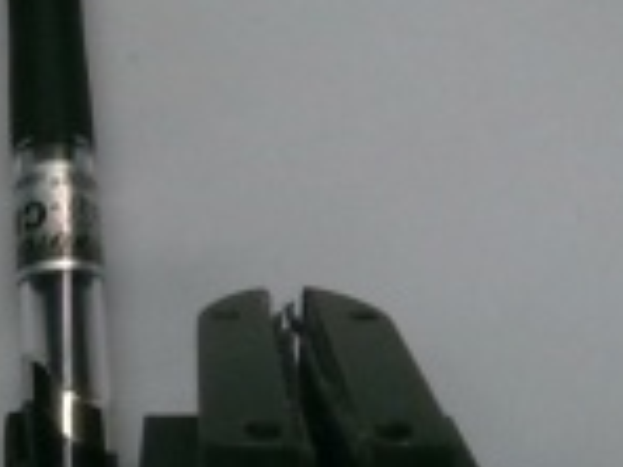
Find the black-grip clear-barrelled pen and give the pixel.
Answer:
(52, 170)

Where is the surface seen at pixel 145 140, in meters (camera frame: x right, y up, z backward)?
(-0.025, 0.014, -0.135)

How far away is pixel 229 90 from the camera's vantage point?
0.141 m

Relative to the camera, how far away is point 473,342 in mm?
132

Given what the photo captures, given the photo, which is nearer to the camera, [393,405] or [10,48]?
[393,405]

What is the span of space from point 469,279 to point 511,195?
0.016 m

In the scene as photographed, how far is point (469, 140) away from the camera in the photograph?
0.145 metres

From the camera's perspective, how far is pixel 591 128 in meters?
0.150

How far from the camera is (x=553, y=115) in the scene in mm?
149

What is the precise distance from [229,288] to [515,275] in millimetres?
42

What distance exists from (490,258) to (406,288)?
14 mm

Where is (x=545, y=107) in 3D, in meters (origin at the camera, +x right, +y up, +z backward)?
(0.035, 0.019, -0.150)

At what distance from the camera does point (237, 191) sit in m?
0.134

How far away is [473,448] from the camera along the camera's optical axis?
0.127 m

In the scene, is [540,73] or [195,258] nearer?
[195,258]

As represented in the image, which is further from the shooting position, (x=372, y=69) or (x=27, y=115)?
(x=372, y=69)

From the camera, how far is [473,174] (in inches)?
5.62

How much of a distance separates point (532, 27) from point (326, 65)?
3.5 cm
